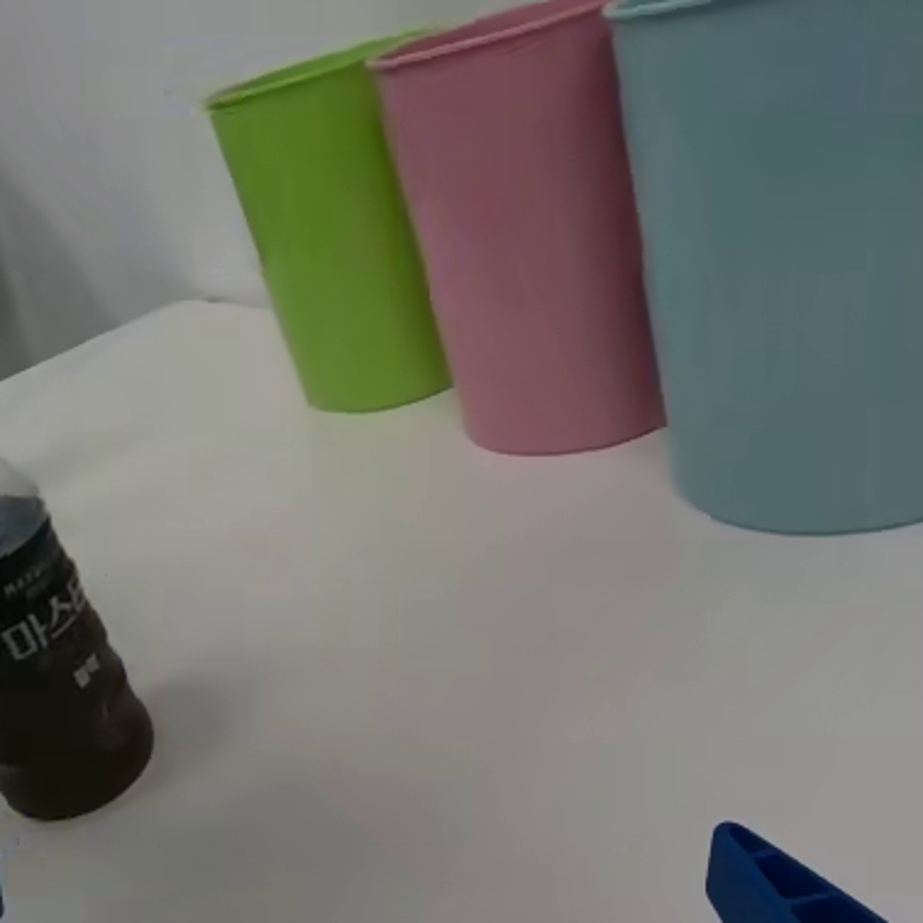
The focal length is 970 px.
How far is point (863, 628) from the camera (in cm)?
36.8
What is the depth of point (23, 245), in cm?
151.8
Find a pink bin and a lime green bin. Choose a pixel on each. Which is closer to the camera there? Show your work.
Pink bin: at (533, 220), depth ≈ 48.9 cm
Lime green bin: at (343, 220), depth ≈ 62.0 cm
Compare the depths: 48.9 < 62.0
Closer: pink bin
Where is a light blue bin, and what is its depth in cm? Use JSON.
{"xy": [811, 220], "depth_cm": 35.8}
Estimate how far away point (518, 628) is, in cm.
42.7
